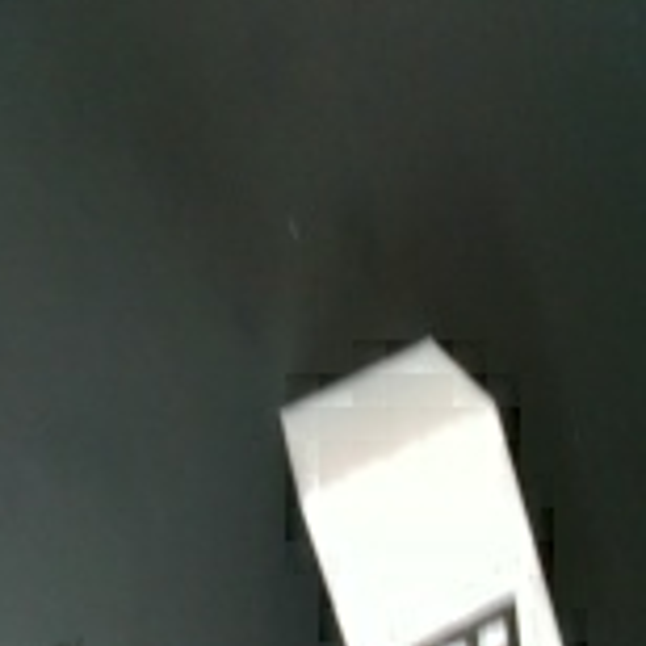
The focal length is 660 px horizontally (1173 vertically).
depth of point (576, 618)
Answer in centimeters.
Roughly 15.9cm from the viewpoint.
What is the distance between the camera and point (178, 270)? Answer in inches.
It's roughly 5.4in from the lens.
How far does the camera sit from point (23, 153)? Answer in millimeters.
Roughly 132mm.
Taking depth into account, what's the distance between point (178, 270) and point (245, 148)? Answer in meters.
That's roughly 0.020m.
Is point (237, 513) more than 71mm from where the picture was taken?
Yes.
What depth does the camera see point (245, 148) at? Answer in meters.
Its depth is about 0.138m.
